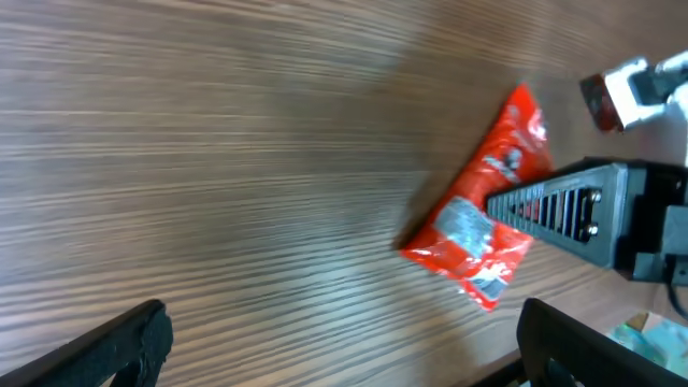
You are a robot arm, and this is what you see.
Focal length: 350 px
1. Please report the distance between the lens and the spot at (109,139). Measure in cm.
It's 15.0 cm away.
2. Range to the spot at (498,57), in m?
The depth is 0.257 m.
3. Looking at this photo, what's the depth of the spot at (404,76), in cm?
Roughly 22.0 cm from the viewpoint.
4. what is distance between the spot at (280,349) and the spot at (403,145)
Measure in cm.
About 16.3 cm apart.
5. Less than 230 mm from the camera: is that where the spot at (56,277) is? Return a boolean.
true
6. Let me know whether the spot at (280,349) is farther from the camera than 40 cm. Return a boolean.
false
